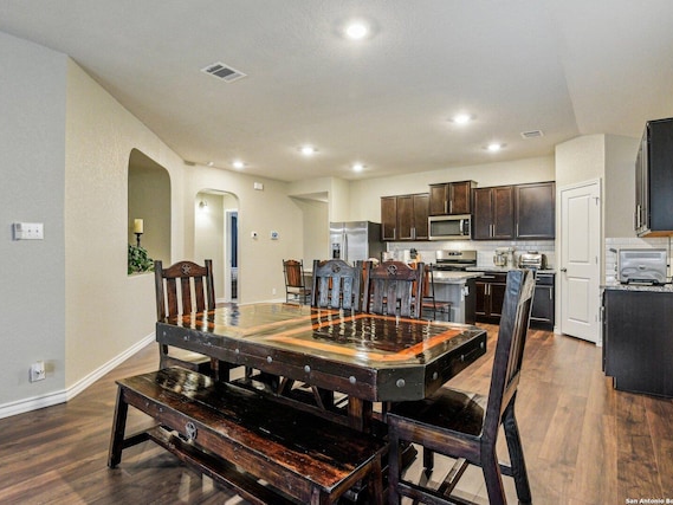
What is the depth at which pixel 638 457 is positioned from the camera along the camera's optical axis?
204 cm

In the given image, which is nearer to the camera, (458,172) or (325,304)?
(325,304)

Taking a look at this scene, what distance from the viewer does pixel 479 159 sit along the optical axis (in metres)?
6.20

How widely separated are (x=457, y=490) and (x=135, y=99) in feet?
13.8

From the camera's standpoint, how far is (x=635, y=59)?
8.75 ft

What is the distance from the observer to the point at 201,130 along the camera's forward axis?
15.7 feet

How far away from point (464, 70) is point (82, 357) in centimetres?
391

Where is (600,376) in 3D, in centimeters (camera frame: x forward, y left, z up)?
(338, -238, -112)

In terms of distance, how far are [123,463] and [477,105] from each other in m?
4.08

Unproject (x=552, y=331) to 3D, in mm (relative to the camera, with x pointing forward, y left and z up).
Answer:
(5303, -3056, -1118)

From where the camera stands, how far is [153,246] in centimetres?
573

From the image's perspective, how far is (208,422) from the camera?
62.1 inches

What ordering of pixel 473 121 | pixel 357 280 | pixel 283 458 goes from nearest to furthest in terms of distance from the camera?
pixel 283 458
pixel 357 280
pixel 473 121

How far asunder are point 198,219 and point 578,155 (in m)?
6.87

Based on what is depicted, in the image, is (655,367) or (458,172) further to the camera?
(458,172)

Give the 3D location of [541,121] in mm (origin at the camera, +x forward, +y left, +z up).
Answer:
(4284, -2332, 1494)

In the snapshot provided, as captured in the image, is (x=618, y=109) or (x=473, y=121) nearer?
(x=618, y=109)

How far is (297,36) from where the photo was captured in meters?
2.67

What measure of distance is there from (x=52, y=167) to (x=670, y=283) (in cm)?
502

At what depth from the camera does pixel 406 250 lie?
7497 mm

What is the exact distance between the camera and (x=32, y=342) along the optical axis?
279 cm

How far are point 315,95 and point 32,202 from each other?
95.9 inches

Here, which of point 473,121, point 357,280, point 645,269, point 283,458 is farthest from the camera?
point 473,121
